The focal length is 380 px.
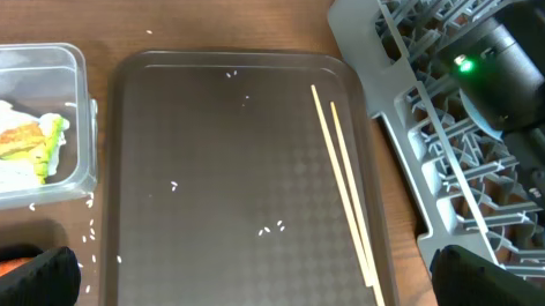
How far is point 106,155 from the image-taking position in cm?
38.9

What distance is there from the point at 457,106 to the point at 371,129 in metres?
0.132

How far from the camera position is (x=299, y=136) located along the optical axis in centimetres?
44.7

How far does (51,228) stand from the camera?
1.195 feet

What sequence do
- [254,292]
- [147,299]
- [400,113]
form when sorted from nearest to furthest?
1. [147,299]
2. [254,292]
3. [400,113]

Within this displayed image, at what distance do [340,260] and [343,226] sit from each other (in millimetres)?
36

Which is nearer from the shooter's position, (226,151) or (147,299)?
(147,299)

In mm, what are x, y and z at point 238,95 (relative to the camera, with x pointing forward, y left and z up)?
(444, 41, 69)

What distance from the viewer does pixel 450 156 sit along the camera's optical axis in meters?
0.374

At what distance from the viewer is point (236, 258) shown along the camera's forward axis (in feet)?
1.297

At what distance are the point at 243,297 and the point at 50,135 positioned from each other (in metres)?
0.246

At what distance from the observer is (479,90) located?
0.209 meters

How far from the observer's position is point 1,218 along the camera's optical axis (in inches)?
14.02

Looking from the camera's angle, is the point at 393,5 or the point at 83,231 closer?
the point at 83,231

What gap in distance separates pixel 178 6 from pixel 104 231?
11.18 inches

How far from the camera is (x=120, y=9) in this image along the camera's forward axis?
44.4cm

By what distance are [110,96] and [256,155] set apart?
17.6 cm

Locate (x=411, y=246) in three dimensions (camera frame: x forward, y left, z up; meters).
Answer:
(0.448, -0.161, -0.108)

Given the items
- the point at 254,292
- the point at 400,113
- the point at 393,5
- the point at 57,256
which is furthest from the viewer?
the point at 393,5

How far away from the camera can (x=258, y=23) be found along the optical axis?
48.2 centimetres

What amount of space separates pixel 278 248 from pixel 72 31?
344 mm

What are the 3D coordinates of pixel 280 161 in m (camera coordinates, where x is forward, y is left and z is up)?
(0.434, -0.008, -0.009)

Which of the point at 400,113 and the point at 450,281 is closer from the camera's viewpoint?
the point at 450,281
